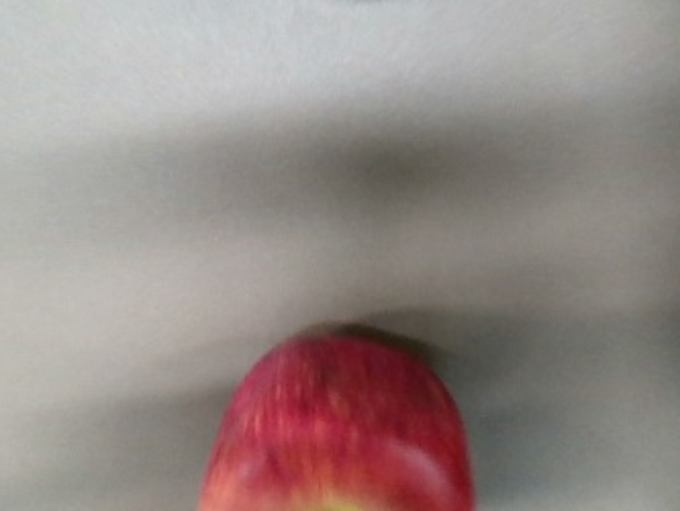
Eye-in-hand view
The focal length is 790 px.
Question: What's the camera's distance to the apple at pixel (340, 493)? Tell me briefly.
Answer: In this image, the depth of the apple at pixel (340, 493) is roughly 172mm.

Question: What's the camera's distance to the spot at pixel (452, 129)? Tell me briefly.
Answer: In this image, the depth of the spot at pixel (452, 129) is roughly 209mm.

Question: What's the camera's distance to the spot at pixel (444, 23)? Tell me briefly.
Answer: In this image, the depth of the spot at pixel (444, 23) is roughly 200mm.

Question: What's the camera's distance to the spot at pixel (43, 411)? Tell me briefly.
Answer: In this image, the depth of the spot at pixel (43, 411) is roughly 237mm.

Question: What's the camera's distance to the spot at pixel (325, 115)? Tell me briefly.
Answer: In this image, the depth of the spot at pixel (325, 115) is roughly 208mm.

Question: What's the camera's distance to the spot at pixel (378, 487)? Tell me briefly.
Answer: In this image, the depth of the spot at pixel (378, 487) is roughly 172mm.

